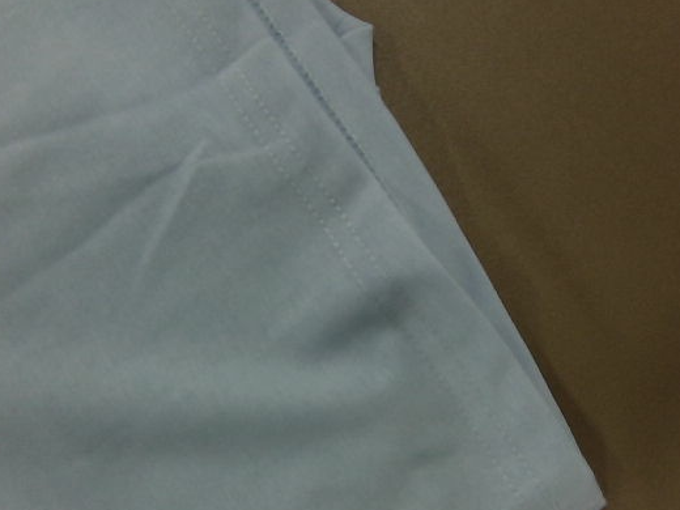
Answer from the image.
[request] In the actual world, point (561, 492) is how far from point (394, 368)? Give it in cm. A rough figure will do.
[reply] 6 centimetres
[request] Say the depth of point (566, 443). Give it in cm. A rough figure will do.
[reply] 17 centimetres
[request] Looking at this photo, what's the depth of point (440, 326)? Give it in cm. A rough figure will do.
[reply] 17 centimetres
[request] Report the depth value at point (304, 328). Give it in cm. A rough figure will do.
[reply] 17 centimetres
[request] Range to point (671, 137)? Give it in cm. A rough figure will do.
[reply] 17 centimetres
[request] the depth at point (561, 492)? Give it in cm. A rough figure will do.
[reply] 16 centimetres
